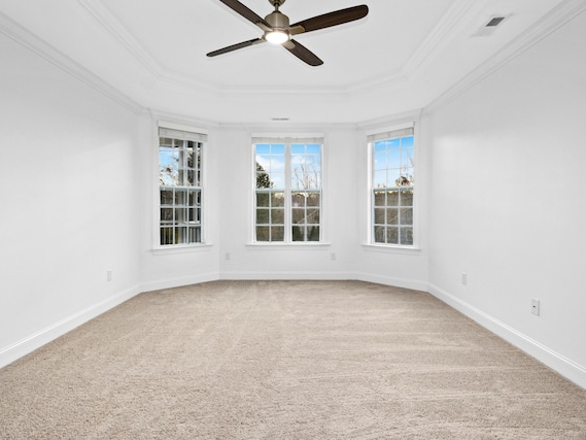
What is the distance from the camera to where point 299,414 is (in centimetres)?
203

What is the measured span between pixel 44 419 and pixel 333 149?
500 centimetres

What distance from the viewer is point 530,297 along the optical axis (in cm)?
298

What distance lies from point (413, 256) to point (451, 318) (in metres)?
1.54

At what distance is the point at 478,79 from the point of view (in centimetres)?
374

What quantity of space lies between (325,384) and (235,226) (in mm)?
3847

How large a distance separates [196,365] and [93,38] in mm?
2779

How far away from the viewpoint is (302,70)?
4.11 m

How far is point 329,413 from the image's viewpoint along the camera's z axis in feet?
6.73

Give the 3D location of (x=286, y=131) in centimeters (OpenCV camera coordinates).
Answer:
(-10, -144, 599)

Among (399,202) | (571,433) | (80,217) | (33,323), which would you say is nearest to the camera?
(571,433)

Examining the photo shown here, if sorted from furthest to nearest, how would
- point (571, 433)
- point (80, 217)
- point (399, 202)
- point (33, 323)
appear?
point (399, 202), point (80, 217), point (33, 323), point (571, 433)

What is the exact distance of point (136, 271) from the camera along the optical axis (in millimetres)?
4923

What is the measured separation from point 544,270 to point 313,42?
274 cm

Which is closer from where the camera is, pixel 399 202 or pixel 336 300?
pixel 336 300

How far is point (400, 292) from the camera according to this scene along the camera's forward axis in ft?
16.8

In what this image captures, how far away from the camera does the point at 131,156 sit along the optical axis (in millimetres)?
4744

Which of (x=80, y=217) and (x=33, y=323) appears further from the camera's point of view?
(x=80, y=217)

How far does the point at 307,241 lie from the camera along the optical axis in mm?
6092

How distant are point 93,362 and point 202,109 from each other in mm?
3563

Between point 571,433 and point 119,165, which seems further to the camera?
point 119,165

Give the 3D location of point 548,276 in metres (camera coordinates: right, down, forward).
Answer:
(1.88, 0.42, 2.78)

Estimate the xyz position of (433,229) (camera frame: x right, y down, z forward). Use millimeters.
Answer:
(1880, 124, 5015)
